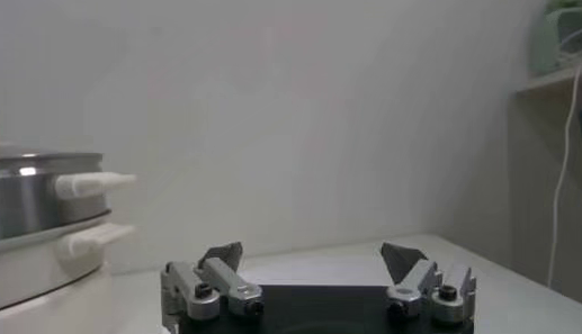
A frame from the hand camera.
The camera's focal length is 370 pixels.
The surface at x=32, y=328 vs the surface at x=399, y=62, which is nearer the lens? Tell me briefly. Going with the surface at x=32, y=328.
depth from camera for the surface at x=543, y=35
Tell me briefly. 74.1 cm, roughly.
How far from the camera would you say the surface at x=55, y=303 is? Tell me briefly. Looks like 35.9 cm.
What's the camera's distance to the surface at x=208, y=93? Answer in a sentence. I'd estimate 72.5 cm.
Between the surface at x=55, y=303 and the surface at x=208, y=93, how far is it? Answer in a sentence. It comes to 46.3 cm.
